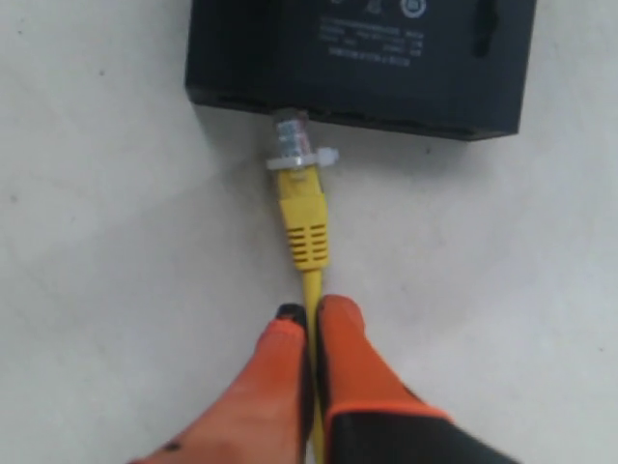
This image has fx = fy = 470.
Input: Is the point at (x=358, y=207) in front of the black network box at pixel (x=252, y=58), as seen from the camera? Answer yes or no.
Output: no
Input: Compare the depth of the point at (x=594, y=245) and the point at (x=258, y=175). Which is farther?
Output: It would be the point at (x=594, y=245).
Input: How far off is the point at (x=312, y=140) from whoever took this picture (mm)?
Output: That's 134 mm.
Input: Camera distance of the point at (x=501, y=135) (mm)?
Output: About 125 mm.
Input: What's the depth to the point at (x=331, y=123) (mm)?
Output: Close to 132 mm.
